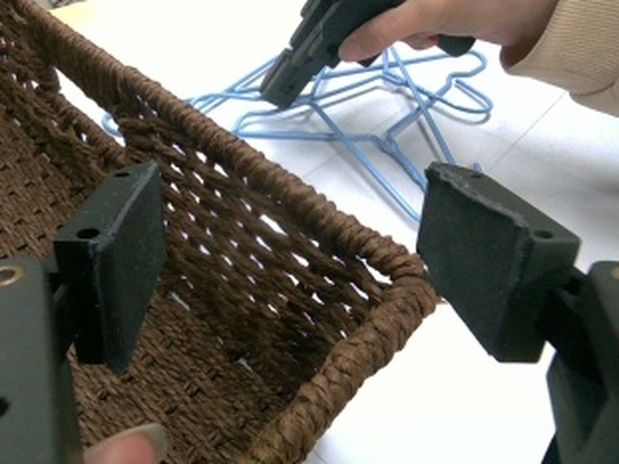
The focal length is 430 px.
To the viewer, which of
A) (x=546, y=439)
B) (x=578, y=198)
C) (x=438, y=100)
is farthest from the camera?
(x=438, y=100)

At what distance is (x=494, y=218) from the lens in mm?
89

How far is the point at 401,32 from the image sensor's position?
266mm

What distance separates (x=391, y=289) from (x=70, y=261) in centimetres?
7.5

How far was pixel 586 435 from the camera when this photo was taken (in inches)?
2.75

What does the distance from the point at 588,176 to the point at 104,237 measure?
396 mm

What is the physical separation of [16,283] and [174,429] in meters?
0.14

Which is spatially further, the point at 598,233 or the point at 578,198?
the point at 578,198

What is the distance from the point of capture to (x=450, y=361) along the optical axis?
0.24m

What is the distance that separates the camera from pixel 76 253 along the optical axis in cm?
7.1

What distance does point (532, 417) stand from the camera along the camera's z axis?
0.741 feet

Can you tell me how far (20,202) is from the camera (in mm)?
252

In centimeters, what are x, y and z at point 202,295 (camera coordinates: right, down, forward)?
(-5.5, 3.2, 21.4)

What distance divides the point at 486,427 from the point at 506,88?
34.7 cm

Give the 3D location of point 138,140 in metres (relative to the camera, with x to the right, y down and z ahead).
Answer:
(-0.076, -0.041, 0.185)

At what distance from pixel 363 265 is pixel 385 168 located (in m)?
0.22

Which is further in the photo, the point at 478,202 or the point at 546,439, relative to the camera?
the point at 546,439

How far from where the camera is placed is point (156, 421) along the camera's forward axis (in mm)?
186

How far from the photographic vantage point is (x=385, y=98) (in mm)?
403

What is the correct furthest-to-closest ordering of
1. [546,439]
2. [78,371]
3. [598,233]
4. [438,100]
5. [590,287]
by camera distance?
1. [438,100]
2. [598,233]
3. [546,439]
4. [78,371]
5. [590,287]

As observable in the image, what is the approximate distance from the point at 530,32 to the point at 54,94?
0.30 m

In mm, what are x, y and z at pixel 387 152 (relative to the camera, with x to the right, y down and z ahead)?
(60, -63, 350)

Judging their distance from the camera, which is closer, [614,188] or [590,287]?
[590,287]
